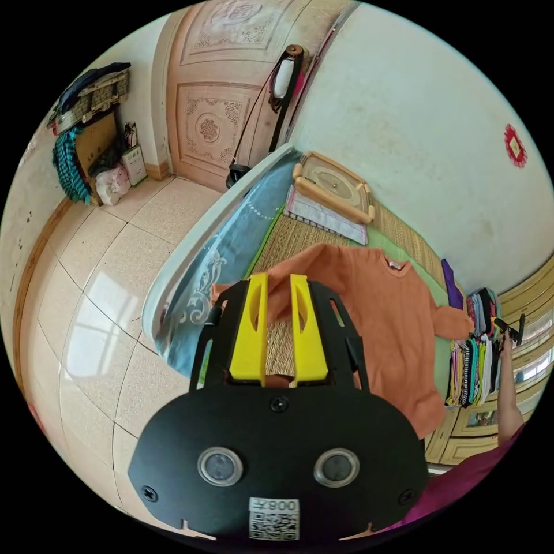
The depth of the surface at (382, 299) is 0.582 meters.
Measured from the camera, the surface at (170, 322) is 0.334 meters away.
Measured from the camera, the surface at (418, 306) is 0.627 meters away.
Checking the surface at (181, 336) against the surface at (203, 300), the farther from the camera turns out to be the surface at (203, 300).
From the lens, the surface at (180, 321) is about 0.350 meters away.
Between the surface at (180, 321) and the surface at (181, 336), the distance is 0.037 meters.
